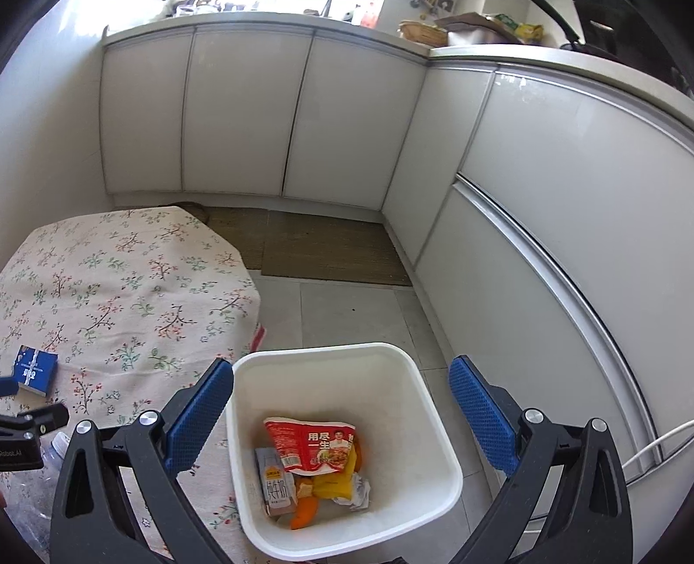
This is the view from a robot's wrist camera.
the depth at the small carton at (274, 482)?
a: 48.9 inches b: 24.7 inches c: 12.4 inches d: 6.3 inches
c
the depth at the white bin at (429, 434)?
a: 4.7 inches b: 10.3 inches c: 2.2 inches d: 1.0 inches
b
the depth at the red packet at (312, 442)?
a: 30.2 inches b: 138.1 inches c: 64.6 inches d: 14.1 inches
d
the depth at the surface at (382, 403)?
a: 14.2 inches b: 43.2 inches c: 20.6 inches d: 29.8 inches
a
